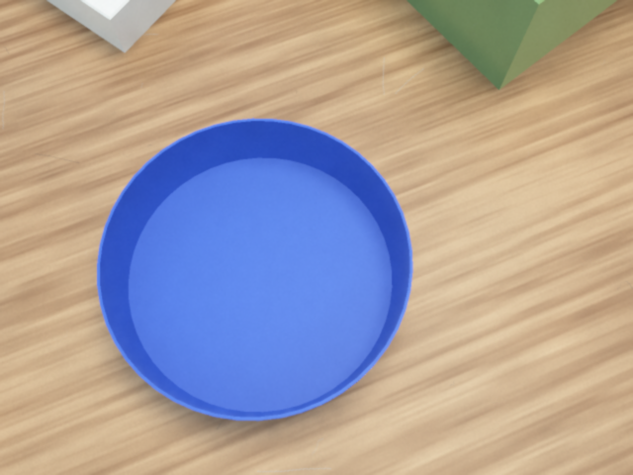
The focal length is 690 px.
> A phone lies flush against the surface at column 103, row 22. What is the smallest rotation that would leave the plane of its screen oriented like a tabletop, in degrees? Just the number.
90
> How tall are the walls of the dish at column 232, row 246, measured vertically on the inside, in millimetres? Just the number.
24
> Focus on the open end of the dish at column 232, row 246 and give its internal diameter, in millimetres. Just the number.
112
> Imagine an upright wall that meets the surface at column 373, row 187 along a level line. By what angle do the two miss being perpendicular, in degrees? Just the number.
82
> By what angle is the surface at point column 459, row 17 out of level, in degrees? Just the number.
90
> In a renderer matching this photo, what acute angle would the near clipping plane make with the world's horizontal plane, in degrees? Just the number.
20
